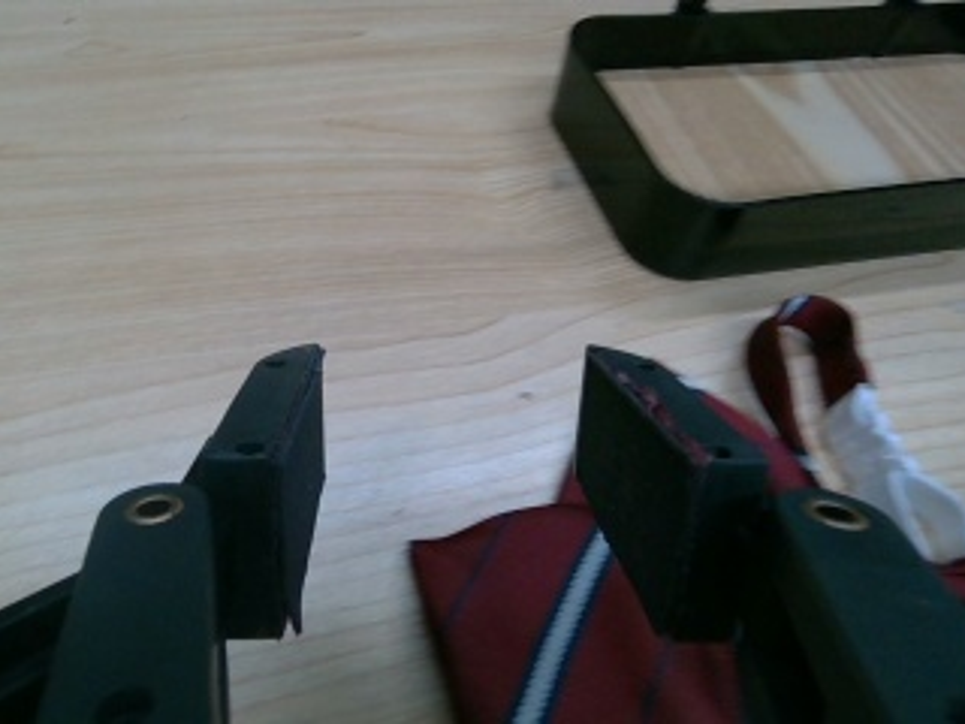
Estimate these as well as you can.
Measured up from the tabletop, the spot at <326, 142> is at 0.00 metres.
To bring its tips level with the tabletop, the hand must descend 0.04 metres.
